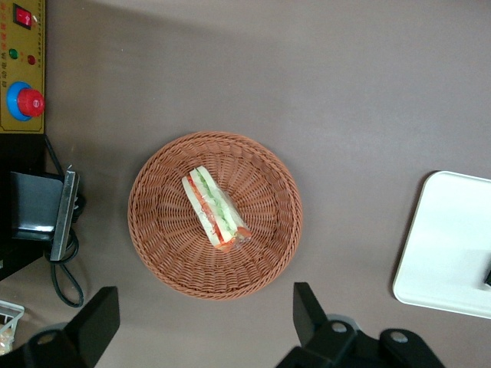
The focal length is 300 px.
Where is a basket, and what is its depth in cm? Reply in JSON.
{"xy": [165, 254], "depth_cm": 54.4}
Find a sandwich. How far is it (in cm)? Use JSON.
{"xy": [213, 209], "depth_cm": 45.4}
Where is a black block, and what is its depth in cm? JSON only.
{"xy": [34, 215], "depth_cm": 47.7}
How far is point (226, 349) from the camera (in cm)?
60.7
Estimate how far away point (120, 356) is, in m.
0.609
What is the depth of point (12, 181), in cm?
45.6
